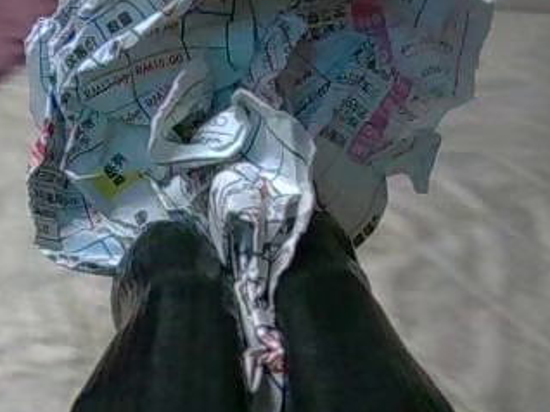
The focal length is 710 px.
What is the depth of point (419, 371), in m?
0.06
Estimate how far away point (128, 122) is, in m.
0.11
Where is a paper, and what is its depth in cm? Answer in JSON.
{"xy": [275, 44], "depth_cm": 10.4}
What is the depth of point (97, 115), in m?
0.11
